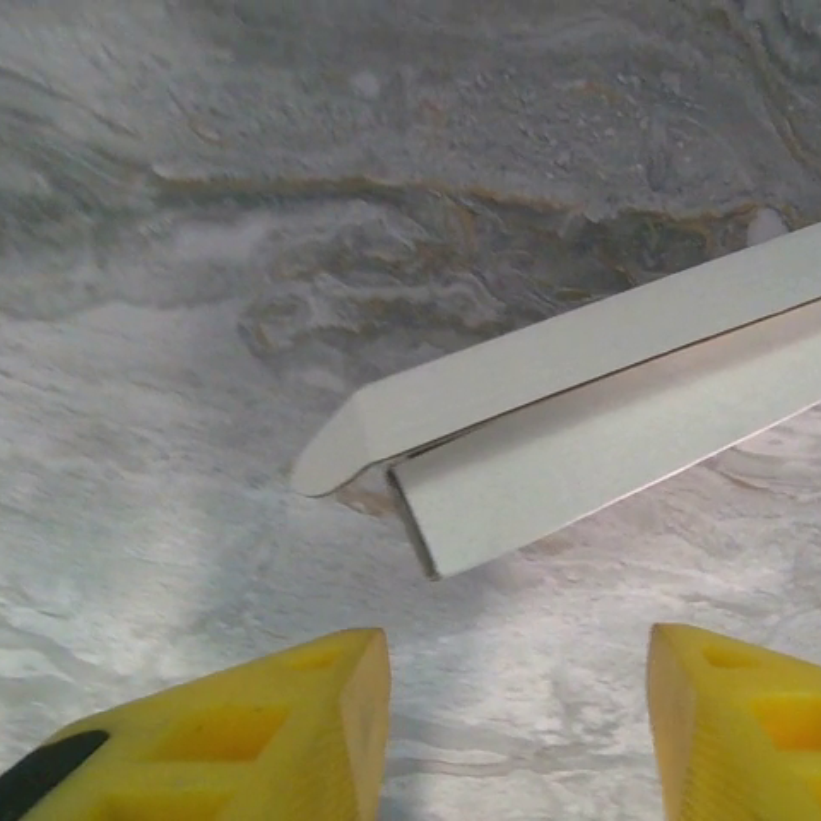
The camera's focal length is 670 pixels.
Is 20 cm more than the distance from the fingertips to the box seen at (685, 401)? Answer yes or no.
Yes.
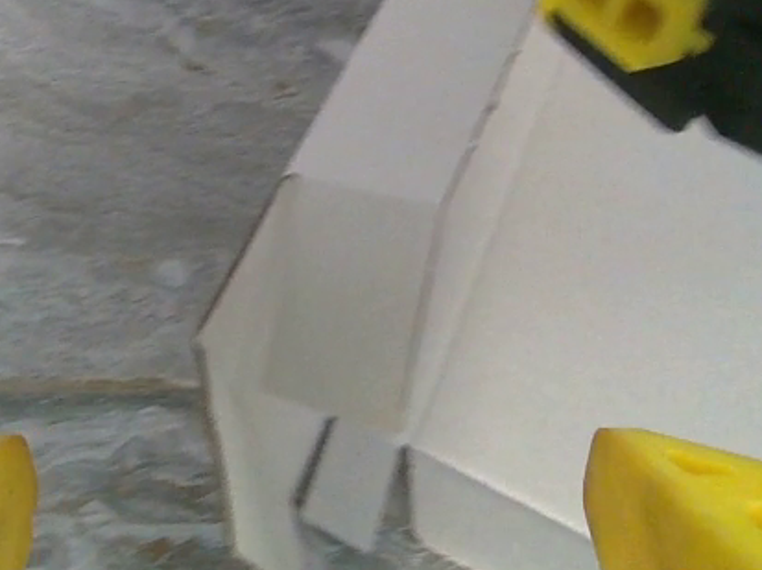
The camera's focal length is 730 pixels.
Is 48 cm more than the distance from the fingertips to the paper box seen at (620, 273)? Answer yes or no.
Yes.
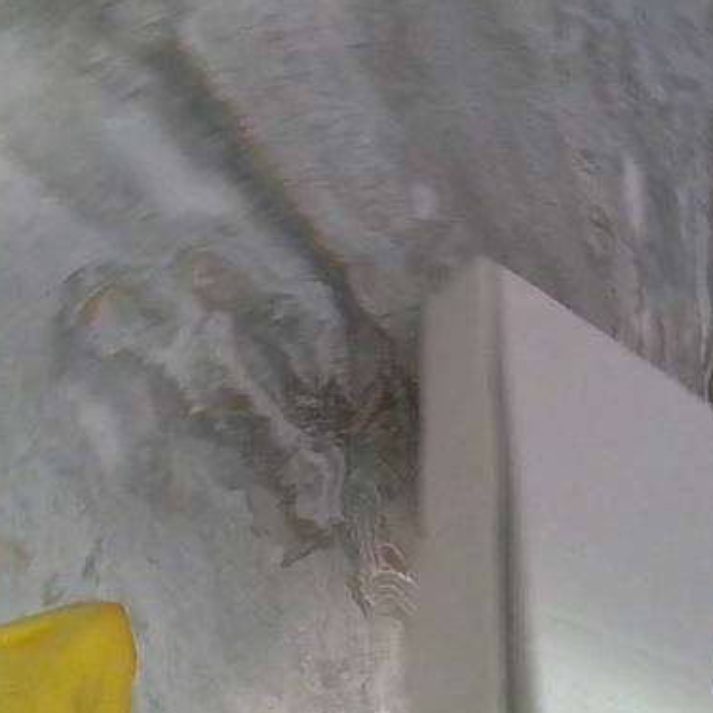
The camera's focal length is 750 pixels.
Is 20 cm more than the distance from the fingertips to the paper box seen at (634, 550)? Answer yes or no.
Yes.
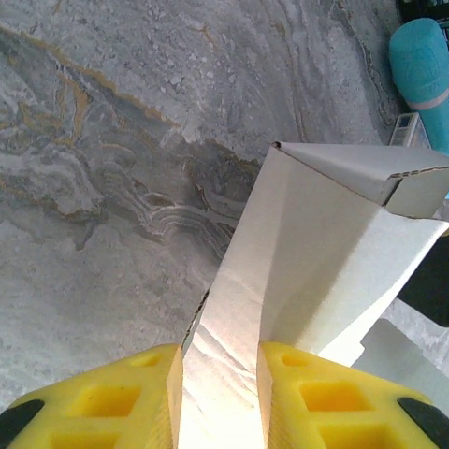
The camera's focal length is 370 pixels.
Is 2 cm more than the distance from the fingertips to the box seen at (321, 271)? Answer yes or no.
No.
